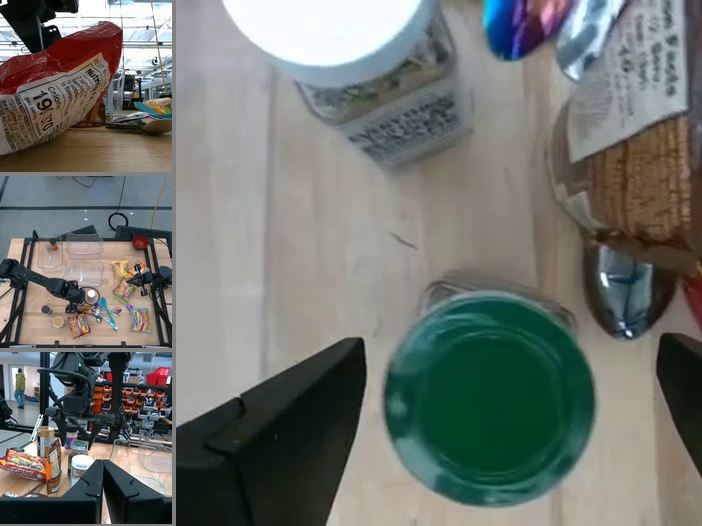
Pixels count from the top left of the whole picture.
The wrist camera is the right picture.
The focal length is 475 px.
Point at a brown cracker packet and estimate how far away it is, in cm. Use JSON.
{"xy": [669, 133], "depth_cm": 10.1}
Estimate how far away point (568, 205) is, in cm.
18.0
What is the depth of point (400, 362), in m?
0.096
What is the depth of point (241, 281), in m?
0.206
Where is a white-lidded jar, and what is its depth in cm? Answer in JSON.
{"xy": [360, 66], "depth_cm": 9.8}
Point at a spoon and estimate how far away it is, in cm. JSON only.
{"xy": [629, 285], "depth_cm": 17.8}
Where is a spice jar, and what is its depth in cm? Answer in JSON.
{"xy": [489, 395], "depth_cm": 9.3}
